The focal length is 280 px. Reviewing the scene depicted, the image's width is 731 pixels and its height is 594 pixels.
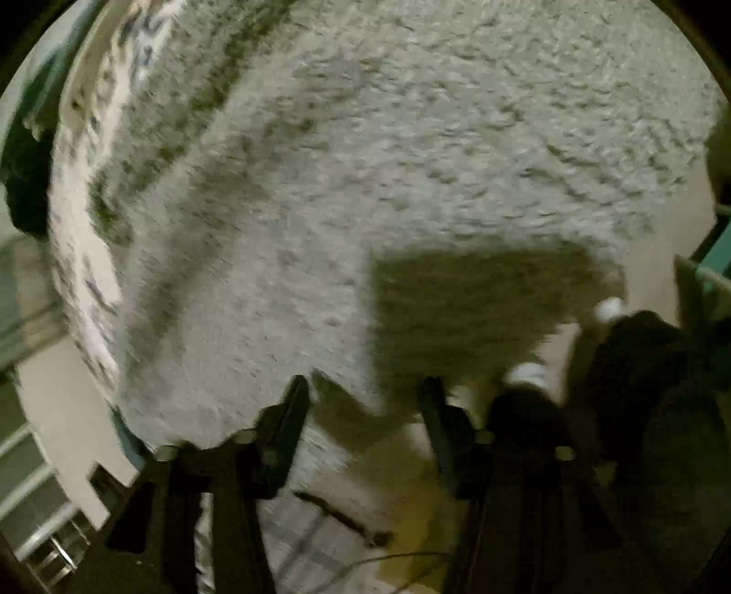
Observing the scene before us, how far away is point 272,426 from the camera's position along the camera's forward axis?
82mm

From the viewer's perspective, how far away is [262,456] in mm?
70

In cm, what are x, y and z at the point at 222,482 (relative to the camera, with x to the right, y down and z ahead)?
(-3.6, 4.3, 5.5)

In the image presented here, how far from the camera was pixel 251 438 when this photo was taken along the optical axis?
0.075 m

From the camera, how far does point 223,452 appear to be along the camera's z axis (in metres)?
0.067

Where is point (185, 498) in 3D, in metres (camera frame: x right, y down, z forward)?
(-0.051, 0.053, 0.055)

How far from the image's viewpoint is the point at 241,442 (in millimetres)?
72

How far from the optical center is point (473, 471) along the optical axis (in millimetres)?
59

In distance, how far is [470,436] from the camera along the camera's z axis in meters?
0.070

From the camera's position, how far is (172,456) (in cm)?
6.2

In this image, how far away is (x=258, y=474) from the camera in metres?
0.065

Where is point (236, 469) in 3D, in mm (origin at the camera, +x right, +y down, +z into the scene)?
(-34, 42, 60)
